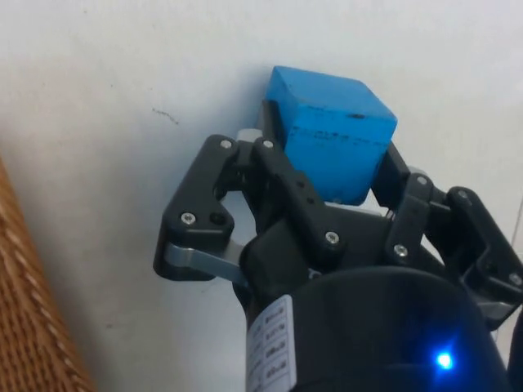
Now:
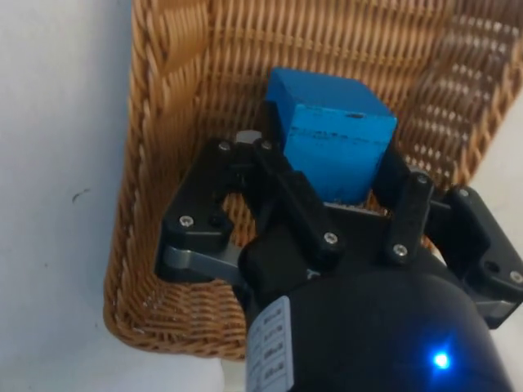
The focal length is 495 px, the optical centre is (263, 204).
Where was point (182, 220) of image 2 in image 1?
moved
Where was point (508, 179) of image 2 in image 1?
hidden
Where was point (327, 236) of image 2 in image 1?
moved
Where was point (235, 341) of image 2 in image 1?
out of view
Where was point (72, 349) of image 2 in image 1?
out of view
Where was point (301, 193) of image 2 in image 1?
moved
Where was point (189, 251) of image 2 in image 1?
moved
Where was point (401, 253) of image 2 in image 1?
moved
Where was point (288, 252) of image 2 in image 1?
moved
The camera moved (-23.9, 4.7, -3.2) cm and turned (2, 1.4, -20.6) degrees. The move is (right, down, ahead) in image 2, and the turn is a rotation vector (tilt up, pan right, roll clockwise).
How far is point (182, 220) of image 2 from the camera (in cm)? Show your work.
Same point in image 1: it moved, so can't triangulate
Depth by eye ≈ 14.9 cm
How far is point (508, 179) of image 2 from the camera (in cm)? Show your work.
Same point in image 1: hidden, so can't triangulate
Depth by eye ≈ 36.2 cm
